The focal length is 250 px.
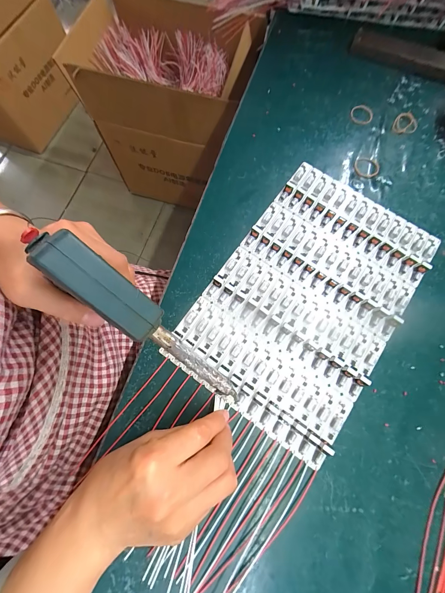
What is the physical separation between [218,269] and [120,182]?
1.084 metres

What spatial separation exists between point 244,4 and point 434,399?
644mm

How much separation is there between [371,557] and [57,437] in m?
0.330

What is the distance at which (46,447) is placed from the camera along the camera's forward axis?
27.6 cm

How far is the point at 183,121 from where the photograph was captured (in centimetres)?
71.5

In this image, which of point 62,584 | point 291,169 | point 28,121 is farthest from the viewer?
point 28,121

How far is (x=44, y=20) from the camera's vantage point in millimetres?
1030

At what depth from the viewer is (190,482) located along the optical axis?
17.7 cm

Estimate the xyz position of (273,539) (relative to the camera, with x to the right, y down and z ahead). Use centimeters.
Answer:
(4.5, 21.5, 22.4)

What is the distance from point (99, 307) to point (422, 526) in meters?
0.336

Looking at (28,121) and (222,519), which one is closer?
(222,519)

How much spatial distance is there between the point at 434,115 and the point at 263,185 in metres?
0.266

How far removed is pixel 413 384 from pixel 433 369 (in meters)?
0.028

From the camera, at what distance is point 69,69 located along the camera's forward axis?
688 mm

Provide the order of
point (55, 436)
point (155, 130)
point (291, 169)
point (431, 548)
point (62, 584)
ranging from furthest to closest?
1. point (155, 130)
2. point (291, 169)
3. point (55, 436)
4. point (431, 548)
5. point (62, 584)

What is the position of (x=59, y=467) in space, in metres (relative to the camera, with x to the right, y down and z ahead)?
(-0.192, 0.202, 0.299)

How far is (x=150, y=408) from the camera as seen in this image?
0.827 ft

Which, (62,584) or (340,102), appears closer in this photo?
(62,584)

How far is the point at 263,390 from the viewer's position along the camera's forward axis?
0.842 ft

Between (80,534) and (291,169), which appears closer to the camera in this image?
(80,534)

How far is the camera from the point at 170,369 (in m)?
0.263

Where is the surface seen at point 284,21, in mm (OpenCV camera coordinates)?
(94, -420, 386)

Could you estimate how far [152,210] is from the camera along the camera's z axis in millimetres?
1142
